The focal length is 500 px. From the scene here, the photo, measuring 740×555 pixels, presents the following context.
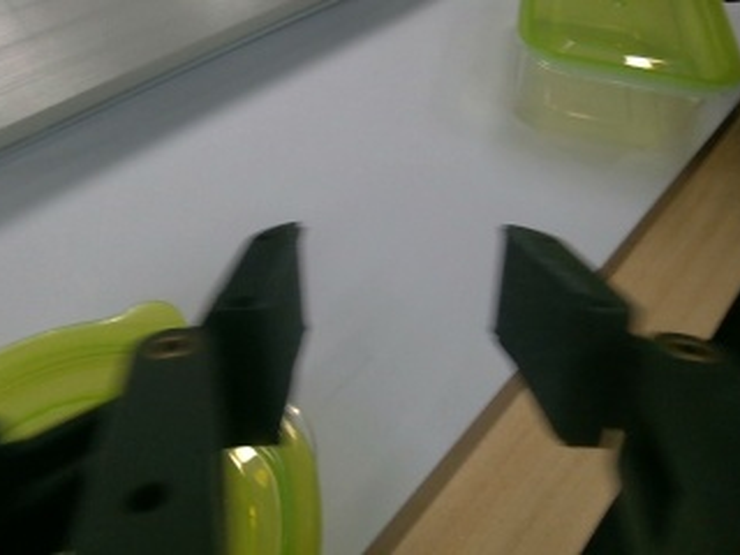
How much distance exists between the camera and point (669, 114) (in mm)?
299

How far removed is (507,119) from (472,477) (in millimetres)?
202

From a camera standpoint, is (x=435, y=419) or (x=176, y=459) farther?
(x=435, y=419)

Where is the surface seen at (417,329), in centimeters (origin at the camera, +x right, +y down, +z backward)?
(2.0, 2.2, -20.8)

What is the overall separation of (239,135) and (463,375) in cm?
17.3

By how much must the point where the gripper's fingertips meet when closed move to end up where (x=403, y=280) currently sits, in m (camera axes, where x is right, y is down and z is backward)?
(0.005, -0.001, -0.111)

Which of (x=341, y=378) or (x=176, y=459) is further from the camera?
(x=341, y=378)

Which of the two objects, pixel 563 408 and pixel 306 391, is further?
pixel 306 391

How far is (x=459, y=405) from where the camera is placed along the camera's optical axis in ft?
0.625

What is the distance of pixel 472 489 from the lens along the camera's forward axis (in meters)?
0.188

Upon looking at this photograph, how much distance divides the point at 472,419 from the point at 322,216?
4.56 inches

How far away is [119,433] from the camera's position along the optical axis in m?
0.060

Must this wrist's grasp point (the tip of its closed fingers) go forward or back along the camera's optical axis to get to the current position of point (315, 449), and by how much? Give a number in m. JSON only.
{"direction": "forward", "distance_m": 0.066}

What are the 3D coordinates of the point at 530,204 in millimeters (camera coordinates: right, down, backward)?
(81, -37, -255)

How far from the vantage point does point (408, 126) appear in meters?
0.283

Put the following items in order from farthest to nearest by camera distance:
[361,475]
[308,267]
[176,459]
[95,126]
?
[95,126] > [308,267] > [361,475] > [176,459]

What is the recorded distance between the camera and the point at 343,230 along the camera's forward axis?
23.7cm

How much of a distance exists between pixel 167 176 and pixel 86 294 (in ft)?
0.239

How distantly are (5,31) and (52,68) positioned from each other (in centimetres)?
5.0

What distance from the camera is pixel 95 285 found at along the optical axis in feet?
0.689

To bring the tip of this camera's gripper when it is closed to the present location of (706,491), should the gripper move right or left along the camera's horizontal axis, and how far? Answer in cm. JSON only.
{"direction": "right", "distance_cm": 2.5}

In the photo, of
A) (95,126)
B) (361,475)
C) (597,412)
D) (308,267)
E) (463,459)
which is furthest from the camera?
(95,126)

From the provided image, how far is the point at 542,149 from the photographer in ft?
0.919

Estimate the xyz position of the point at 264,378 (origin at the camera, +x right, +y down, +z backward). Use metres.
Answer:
(-0.018, 0.017, -0.084)

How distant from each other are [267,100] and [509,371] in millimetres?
201

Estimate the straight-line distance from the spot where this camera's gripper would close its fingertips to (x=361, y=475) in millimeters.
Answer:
91

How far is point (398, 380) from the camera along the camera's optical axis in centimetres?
19.5
